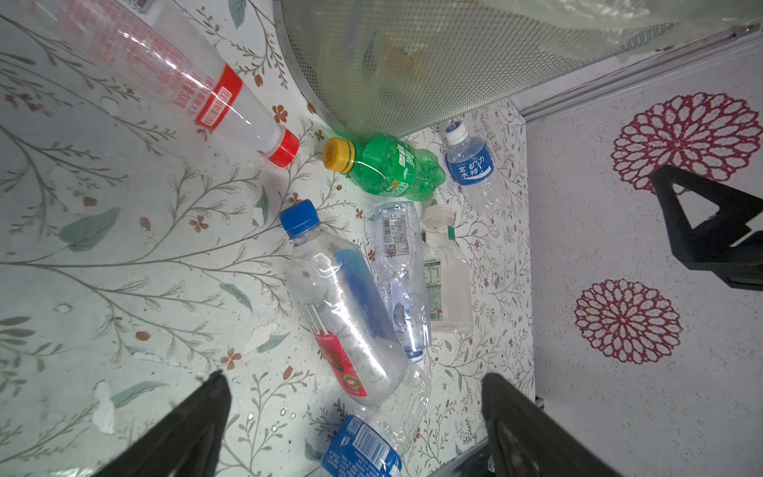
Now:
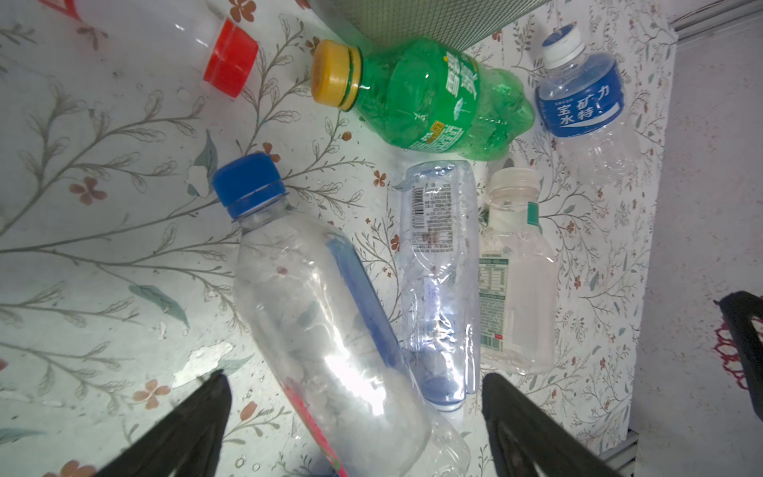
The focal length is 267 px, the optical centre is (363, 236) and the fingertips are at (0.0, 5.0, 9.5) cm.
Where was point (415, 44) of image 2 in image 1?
[381, 139]
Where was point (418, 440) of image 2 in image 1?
[396, 383]
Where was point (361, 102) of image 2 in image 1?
[353, 170]
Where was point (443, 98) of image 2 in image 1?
[397, 168]
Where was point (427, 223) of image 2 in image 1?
[393, 238]
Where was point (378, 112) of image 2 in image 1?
[362, 175]
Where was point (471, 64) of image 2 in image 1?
[410, 149]
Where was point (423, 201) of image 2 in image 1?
[389, 225]
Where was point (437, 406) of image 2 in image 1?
[407, 359]
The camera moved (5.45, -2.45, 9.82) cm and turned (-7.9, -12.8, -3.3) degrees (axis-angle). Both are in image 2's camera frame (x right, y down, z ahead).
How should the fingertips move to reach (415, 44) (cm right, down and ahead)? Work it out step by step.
Same point in image 1: (381, 139)
Lens distortion: small
With the camera's turn undone = (381, 139) rotated by (7.9, 12.8, 3.3) degrees = (454, 92)
Shift in y = 92 - 44 = 48 px
Pixels from centre = 92 - 236 = -144 px
Depth = (focal length * move down - pixels from centre * move ahead) / shift = (267 * (-2.45) - (-144) * 9.82) / 48 = (-654.15 - (-1414.08)) / 48 = 759.93 / 48 = 15.8 cm
Right of the camera ~ 3.1 cm
Down from the camera ~ -10.6 cm
Offset = (right, down, depth) - fingertips = (3.1, -10.6, 15.8) - (0.0, 5.0, 9.5) = (3.1, -15.6, 6.3) cm
Between the fingers? no
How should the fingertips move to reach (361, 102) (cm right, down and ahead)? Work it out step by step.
Same point in image 1: (353, 170)
Lens distortion: small
With the camera's turn undone = (353, 170) rotated by (7.9, 12.8, 3.3) degrees = (419, 129)
Shift in x = 419 - 361 = 58 px
Pixels from centre = 419 - 363 = 56 px
Depth = (focal length * move right - pixels from centre * move ahead) / shift = (267 * 5.45 - 56 * 9.82) / 58 = (1455.15 - 549.92) / 58 = 905.23 / 58 = 15.6 cm
Right of the camera ~ -0.1 cm
Down from the camera ~ -7.4 cm
Offset = (right, down, depth) - fingertips = (-0.1, -7.4, 15.6) - (0.0, 5.0, 9.5) = (-0.1, -12.4, 6.1) cm
Between the fingers? no
